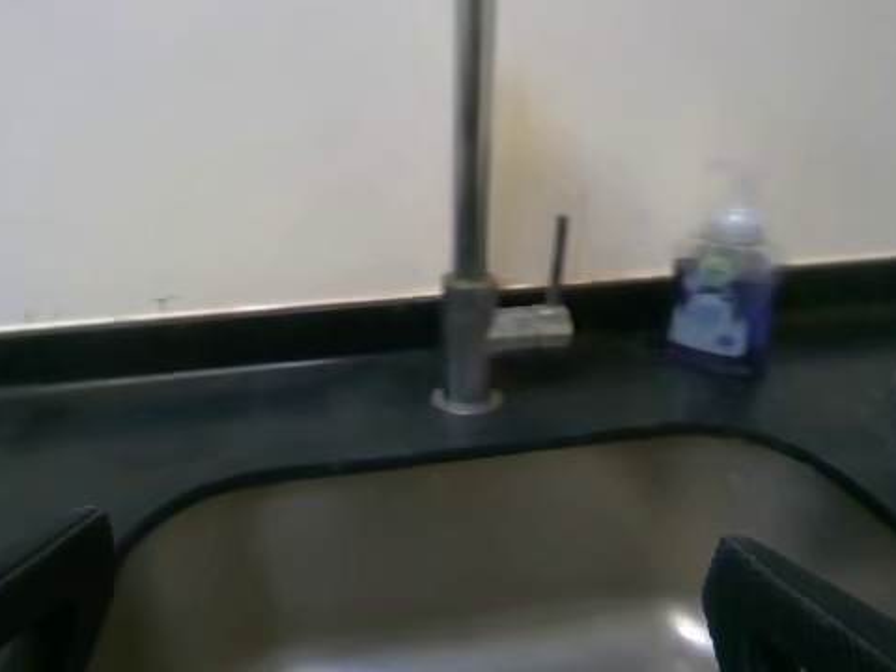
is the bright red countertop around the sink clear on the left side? The countertop is actually dark, close to black, not red, and its left side looks clear.
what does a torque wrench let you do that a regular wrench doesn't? It lets you tighten a fastener to a specific torque.
How far forward of the tool tip is the soap bottle at (723, 290), along the tool axis (metres)? 0.342
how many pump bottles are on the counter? There is one pump bottle on the counter.
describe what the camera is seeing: A slightly blurry view of a sink set in a dark counter, with a metal faucet behind it, a pump bottle to the right, a pale wall at the back and dark gripper fingers at the lower edges.
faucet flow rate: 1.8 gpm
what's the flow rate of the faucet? 1.8 gpm
How far left or right should I steer the arm to line up with the soap bottle at (723, 290) (metres)? Count right as positive. 0.221
